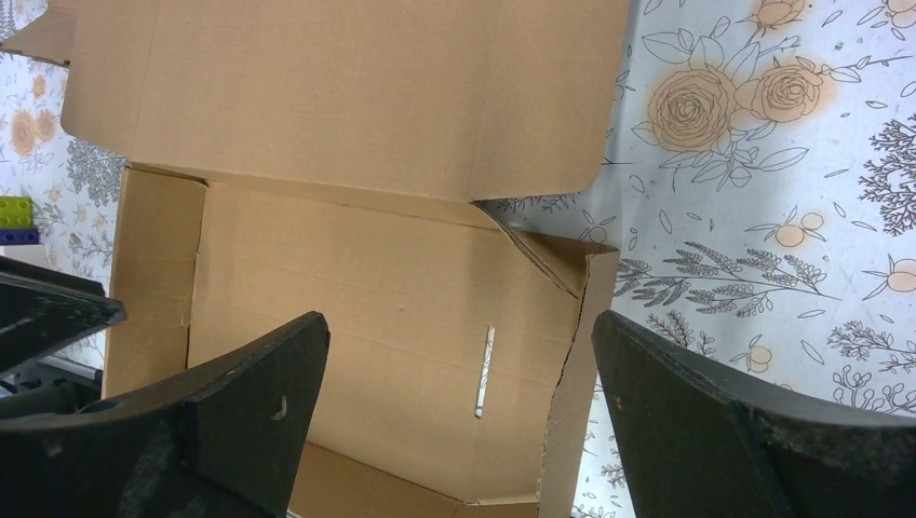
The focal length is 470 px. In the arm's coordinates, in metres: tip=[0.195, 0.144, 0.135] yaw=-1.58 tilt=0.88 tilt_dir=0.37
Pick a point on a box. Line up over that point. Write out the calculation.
Box: pixel (319, 124)
Going straight down, the gripper lands at: (552, 282)
Error right in the image ≈ -0.116 m
Error up in the image ≈ 0.086 m
Image right, in the arm's axes = (cos(yaw), sin(yaw)) = (cos(-1.58), sin(-1.58)) = (-0.009, -1.000)
Image up, in the arm's axes = (-sin(yaw), cos(yaw)) = (1.000, -0.009)
Move = error right × image right + error up × image up = -0.116 × (-0.009, -1.000) + 0.086 × (1.000, -0.009) = (0.087, 0.115) m
Target = tip + move = (0.195, 0.144) + (0.087, 0.115) = (0.282, 0.259) m
Length of the move = √(0.087² + 0.115²) = 0.144 m
Lined up before the move (within 0.02 m)? 0.144 ≥ 0.02, so no
